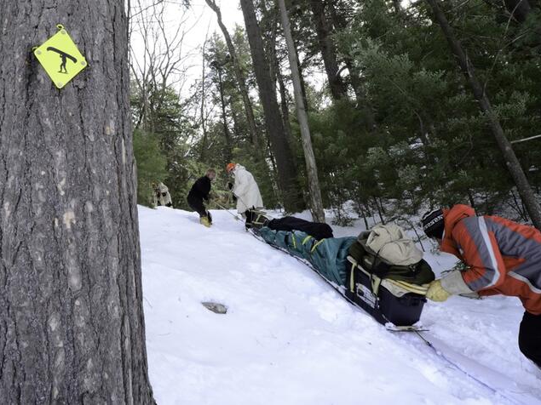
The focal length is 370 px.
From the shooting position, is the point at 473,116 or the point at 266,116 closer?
the point at 473,116

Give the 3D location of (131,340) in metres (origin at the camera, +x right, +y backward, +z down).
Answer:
(-0.55, -1.46, 0.55)

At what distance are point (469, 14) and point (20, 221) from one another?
303 inches

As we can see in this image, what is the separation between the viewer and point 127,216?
60.3 inches

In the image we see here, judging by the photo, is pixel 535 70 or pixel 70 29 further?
pixel 535 70

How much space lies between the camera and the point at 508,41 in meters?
5.97

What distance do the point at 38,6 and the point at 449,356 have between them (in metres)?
3.90

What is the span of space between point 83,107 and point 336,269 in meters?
3.73

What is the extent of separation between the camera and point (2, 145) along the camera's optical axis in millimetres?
1386

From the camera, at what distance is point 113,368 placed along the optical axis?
136 cm

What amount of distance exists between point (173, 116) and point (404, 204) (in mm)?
17903

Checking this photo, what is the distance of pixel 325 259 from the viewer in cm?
481

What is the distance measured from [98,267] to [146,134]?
11.6 metres

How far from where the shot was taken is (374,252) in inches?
157

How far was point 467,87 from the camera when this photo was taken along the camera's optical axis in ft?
21.2

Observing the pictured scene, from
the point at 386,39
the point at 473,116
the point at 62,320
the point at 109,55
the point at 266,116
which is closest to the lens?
the point at 62,320

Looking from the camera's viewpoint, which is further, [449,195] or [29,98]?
[449,195]

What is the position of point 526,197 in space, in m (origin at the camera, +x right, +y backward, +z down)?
(3.62, -5.20, -0.07)

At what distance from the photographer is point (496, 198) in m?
6.40

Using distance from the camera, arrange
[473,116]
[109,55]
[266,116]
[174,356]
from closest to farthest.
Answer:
[109,55]
[174,356]
[473,116]
[266,116]

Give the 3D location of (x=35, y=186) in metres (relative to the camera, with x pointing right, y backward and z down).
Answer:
(-0.85, -1.34, -0.06)

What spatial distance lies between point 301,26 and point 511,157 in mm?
10611

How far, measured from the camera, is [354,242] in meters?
4.49
